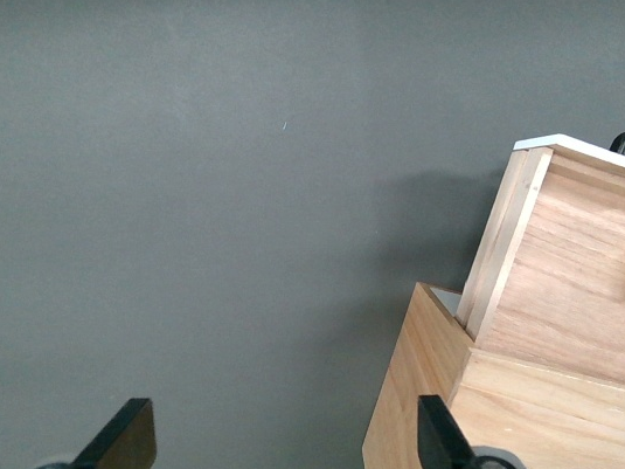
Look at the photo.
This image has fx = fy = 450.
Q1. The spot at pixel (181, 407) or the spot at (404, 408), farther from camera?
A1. The spot at pixel (181, 407).

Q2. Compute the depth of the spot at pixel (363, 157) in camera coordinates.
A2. ~0.550 metres.

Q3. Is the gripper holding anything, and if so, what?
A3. No, nothing

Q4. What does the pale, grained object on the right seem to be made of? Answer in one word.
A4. Wood

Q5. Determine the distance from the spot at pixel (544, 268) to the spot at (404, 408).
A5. ~0.212 metres.

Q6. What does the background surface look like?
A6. A plain grey surface

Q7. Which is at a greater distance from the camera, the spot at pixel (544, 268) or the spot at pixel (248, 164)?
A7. The spot at pixel (248, 164).

